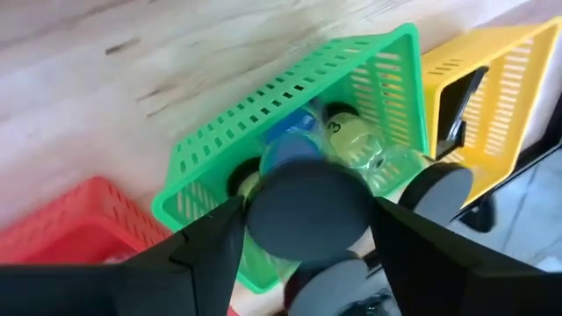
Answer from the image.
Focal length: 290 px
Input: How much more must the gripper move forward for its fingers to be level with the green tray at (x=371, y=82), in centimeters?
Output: 9.3 cm ahead.
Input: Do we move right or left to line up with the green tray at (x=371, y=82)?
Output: My answer: right.
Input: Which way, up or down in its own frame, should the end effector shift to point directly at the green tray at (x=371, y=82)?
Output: You'd move up.
